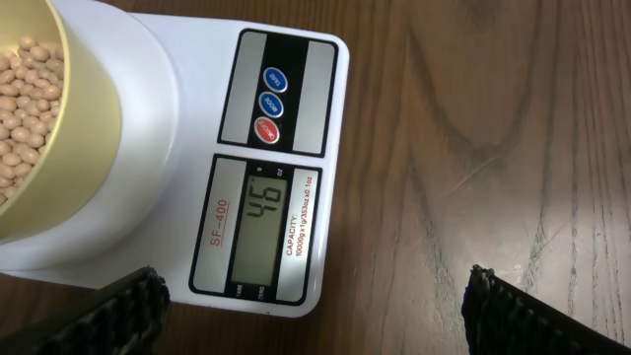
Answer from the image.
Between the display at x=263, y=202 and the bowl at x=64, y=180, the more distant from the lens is the display.
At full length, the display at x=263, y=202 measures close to 51 mm.
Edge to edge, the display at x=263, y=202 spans 20 mm.
